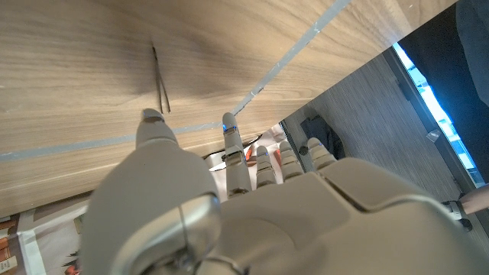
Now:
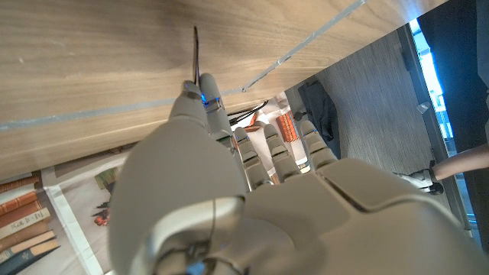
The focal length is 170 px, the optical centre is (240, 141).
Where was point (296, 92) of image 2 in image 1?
[298, 127]
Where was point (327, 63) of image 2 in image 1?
[311, 95]
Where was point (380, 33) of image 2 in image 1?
[357, 63]
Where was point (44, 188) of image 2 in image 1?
[18, 233]
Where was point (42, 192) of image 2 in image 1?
[14, 238]
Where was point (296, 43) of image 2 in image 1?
[263, 73]
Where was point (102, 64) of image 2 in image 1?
[43, 97]
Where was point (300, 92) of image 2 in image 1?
[303, 126]
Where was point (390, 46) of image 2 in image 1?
[385, 79]
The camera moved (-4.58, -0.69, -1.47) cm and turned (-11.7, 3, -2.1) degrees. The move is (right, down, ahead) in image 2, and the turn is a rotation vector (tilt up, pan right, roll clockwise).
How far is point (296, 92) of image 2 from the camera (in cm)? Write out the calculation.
Same point in image 1: (298, 127)
Lens distortion: small
Without the rotation = (298, 127) rotated by (11.7, -3, 2.1) degrees = (291, 94)
Shift in x = 291 - 296 = -5 px, too small to triangulate
Depth ≈ 167.0 cm
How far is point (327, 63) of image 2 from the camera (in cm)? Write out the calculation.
Same point in image 1: (311, 95)
Lens distortion: small, but non-square pixels can throw off triangulation
Depth ≈ 35.3 cm
